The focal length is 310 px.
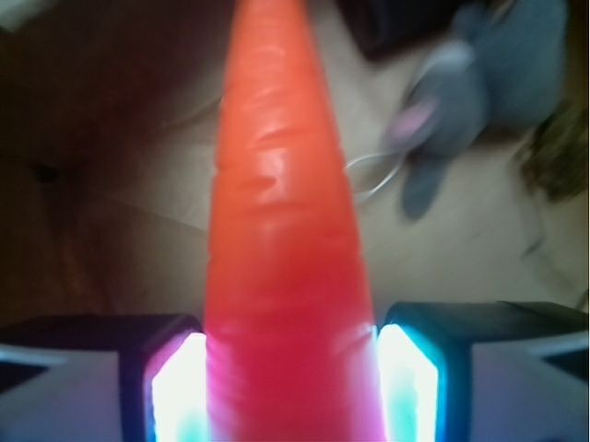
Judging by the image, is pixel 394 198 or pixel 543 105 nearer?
pixel 543 105

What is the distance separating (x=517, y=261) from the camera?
0.132 meters

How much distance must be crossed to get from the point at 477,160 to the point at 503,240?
0.126ft

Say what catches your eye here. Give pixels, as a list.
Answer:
- carrot (281, 231)

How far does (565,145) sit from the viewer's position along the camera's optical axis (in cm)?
11.6

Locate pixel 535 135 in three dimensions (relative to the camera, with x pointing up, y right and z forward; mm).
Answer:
(40, 114, 126)

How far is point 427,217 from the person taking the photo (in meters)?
0.133

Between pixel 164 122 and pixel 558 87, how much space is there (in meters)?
0.152

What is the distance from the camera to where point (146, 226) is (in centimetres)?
13.2

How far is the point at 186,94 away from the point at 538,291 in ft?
0.592

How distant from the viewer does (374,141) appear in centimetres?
13.2

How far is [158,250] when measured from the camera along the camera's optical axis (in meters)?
0.132

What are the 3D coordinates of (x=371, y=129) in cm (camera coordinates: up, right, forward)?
(4.2, 4.0, 13.2)

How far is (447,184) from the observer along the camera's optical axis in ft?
0.437

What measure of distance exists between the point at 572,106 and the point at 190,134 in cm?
16.7

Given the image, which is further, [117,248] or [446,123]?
[117,248]

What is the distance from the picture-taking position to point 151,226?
0.433 ft
